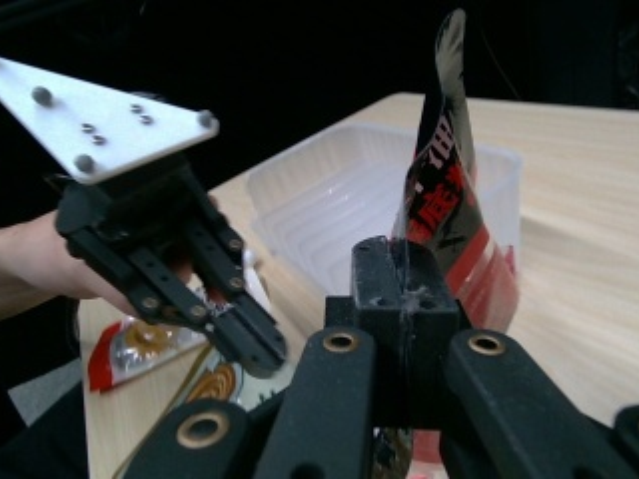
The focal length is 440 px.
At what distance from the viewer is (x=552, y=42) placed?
4.209ft

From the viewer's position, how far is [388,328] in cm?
7.6

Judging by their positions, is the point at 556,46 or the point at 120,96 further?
the point at 556,46

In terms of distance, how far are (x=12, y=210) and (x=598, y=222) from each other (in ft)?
3.979

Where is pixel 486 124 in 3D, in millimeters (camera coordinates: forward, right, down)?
(552, 217, -150)

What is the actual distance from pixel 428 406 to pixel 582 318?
0.240 m

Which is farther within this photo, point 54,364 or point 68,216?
point 54,364

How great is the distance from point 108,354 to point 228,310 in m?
0.230

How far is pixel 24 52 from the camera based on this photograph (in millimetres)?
977

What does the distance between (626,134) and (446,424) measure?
1.546ft

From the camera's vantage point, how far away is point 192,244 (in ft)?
0.770

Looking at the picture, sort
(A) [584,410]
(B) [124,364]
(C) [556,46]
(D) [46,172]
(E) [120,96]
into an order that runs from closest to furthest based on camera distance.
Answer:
(E) [120,96] → (A) [584,410] → (B) [124,364] → (D) [46,172] → (C) [556,46]

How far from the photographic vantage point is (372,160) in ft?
1.421

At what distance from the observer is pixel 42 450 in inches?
16.42

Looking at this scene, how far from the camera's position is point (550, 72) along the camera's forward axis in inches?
52.79

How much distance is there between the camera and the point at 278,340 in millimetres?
221

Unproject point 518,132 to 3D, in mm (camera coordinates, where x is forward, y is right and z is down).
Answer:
(503, 237, -127)
